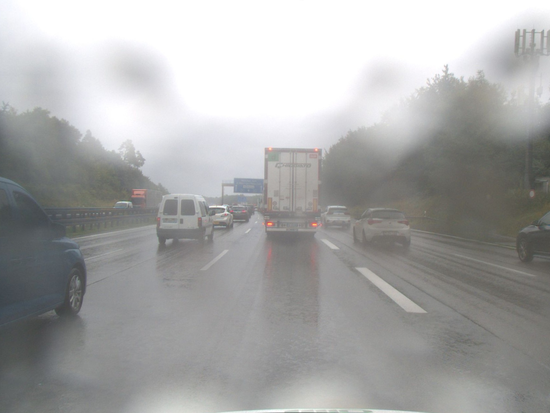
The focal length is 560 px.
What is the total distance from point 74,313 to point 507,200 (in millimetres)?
52971

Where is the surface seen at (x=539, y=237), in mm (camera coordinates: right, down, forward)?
(7509, 855, 15447)

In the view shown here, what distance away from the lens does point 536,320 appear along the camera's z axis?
7.50 m

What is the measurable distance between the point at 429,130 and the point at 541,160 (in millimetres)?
13521

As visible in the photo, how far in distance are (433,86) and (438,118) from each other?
1691 cm

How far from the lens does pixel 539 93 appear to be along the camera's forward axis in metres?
57.4

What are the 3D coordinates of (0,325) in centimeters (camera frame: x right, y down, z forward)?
(-266, 110, 552)

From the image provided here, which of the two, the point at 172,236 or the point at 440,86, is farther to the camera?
the point at 440,86

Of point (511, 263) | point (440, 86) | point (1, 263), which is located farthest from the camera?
point (440, 86)

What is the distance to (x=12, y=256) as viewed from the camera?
5.86 meters

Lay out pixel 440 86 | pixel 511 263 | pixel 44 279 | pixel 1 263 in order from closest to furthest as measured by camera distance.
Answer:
pixel 1 263 < pixel 44 279 < pixel 511 263 < pixel 440 86

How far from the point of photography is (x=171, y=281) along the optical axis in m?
21.2

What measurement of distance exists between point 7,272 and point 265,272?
19706 mm

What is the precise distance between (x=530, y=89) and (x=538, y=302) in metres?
55.4

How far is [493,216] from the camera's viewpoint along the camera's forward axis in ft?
170

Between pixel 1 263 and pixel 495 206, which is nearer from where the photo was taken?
pixel 1 263

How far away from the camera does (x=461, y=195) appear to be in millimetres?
58256

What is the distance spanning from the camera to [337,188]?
24.9 m

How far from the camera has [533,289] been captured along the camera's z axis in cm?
1034

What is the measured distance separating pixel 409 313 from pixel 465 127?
176ft

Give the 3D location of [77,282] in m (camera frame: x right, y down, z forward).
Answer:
(-2.67, 0.98, 7.66)

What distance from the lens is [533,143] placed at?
216 ft

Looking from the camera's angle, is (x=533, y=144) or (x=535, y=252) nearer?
(x=535, y=252)
